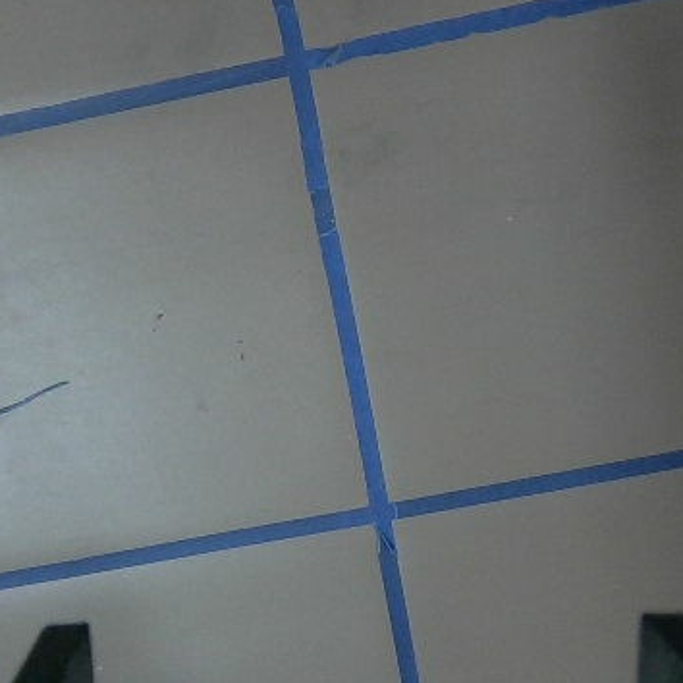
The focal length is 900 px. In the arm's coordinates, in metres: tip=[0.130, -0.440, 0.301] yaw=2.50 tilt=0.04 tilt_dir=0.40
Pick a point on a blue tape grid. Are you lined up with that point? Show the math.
Blue tape grid: pixel (342, 298)
Going straight down, the gripper lands at: (331, 338)
Error right in the image ≈ 0.006 m
Error up in the image ≈ 0.021 m
Image right, in the arm's axes = (cos(yaw), sin(yaw)) = (cos(2.50), sin(2.50)) = (-0.801, 0.598)
Image up, in the arm's axes = (-sin(yaw), cos(yaw)) = (-0.598, -0.801)
Move = error right × image right + error up × image up = 0.006 × (-0.801, 0.598) + 0.021 × (-0.598, -0.801) = (-0.017, -0.013) m
Target = tip + move = (0.130, -0.440) + (-0.017, -0.013) = (0.113, -0.453) m
Length of the move = √((-0.017)² + (-0.013)²) = 0.021 m
Lined up (within 0.02 m)? 0.021 ≥ 0.02, so no
